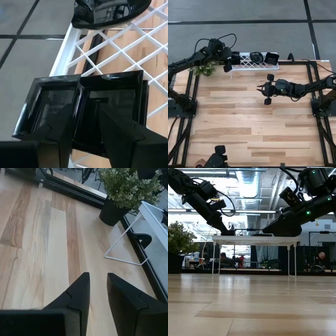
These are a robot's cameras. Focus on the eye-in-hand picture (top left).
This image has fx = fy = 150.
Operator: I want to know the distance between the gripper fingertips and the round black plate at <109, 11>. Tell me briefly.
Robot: Right now, the round black plate at <109, 11> is 0.130 m from the gripper tips.
